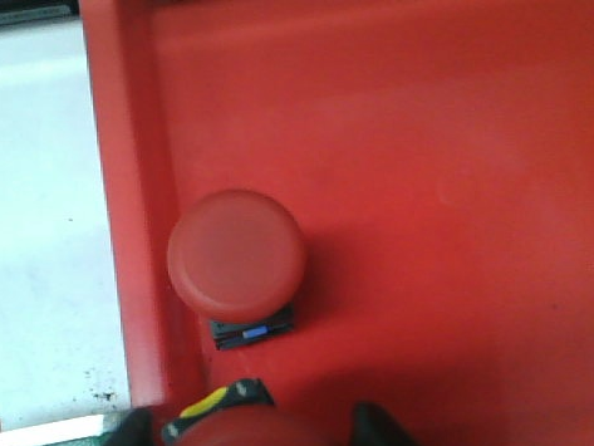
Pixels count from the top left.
(1) is the red button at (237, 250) less than 50 millimetres across
(Y/N)
Solution: Y
(2) In the wrist camera image, does the red tray at (456, 150) need to be moved right or left to be at the red button?
Solution: left
(3) The red tray at (456, 150) is fixed in place. Closer to the camera or farther from it: which way does the red button have to go to reach it?
Solution: farther
